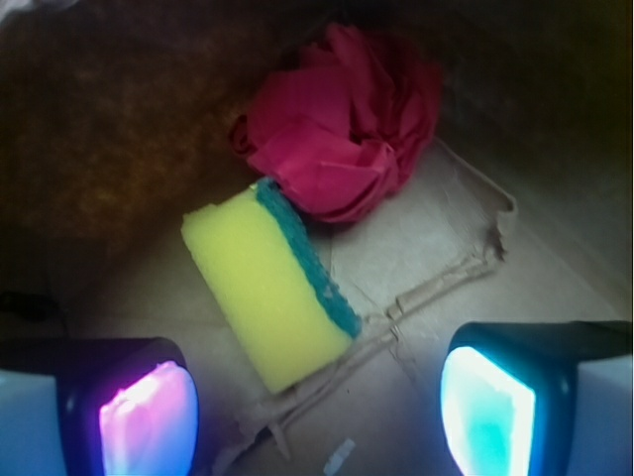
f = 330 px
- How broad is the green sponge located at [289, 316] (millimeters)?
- 28 mm
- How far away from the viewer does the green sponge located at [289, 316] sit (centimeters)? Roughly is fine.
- 8 cm
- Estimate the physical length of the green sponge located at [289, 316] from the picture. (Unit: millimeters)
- 48 mm
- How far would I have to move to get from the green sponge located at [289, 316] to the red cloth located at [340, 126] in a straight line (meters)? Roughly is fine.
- 0.05 m
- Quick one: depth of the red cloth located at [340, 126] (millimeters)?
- 79 mm
